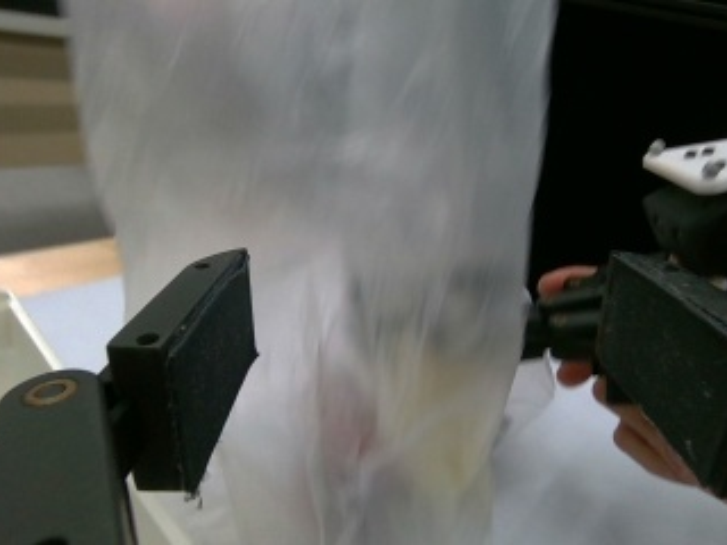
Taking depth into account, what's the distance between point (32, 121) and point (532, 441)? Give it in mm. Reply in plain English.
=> Measured point to point, point (32, 121) and point (532, 441) are 1453 mm apart.
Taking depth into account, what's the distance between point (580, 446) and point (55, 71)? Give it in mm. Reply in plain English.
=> Measured point to point, point (580, 446) and point (55, 71) are 1482 mm apart.
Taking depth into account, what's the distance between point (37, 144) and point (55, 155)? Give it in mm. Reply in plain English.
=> Measured point to point, point (37, 144) and point (55, 155) are 55 mm apart.
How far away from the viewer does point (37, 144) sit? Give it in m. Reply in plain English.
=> Looking through the camera, point (37, 144) is about 1.323 m away.
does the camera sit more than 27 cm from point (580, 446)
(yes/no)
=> Yes
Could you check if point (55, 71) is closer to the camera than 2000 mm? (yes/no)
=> Yes
